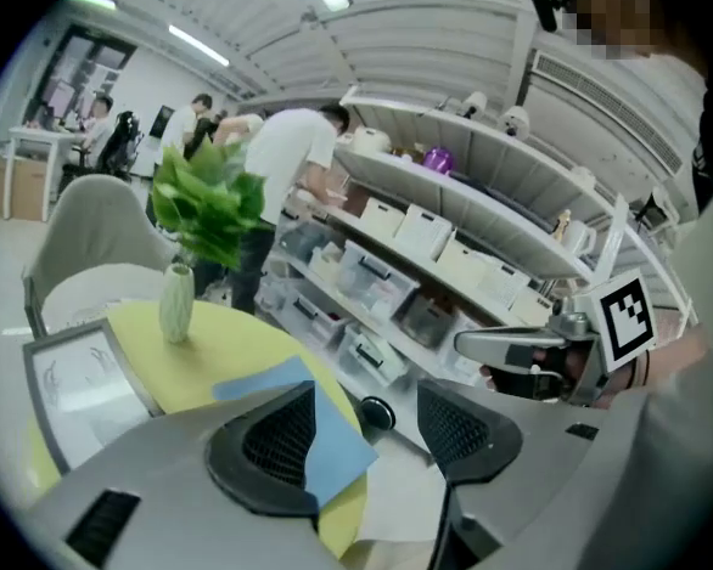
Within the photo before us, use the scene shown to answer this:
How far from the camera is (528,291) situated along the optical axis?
2.226 ft

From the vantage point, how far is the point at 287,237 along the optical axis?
1236 mm

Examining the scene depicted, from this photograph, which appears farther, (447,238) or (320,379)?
(447,238)

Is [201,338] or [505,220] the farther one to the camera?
[505,220]

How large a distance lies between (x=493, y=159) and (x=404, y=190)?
66.5cm

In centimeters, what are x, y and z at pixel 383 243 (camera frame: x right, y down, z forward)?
(15.0, -22.9, 99.4)

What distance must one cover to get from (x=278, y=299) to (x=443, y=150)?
1.43 m

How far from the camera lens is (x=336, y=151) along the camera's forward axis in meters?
1.20

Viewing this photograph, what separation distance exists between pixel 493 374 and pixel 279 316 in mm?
1314

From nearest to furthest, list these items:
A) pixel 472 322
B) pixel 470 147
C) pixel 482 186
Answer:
pixel 472 322 < pixel 482 186 < pixel 470 147

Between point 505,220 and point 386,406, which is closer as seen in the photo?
point 505,220

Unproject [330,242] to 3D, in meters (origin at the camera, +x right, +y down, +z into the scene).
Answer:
(-0.169, -0.276, 1.168)

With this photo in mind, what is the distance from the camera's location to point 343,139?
117.3 cm

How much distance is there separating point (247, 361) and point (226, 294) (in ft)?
4.55

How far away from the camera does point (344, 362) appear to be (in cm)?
111.5

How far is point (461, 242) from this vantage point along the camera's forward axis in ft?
4.48

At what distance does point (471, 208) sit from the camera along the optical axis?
36.05 inches

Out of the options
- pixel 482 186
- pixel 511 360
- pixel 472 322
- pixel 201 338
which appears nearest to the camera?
pixel 511 360

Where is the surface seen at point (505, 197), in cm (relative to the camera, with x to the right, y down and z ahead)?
(119.3, -72.2, 115.6)

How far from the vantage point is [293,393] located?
0.08 m

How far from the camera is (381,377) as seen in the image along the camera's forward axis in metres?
0.99

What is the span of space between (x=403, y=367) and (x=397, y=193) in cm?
137.1

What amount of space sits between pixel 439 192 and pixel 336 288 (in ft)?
2.78
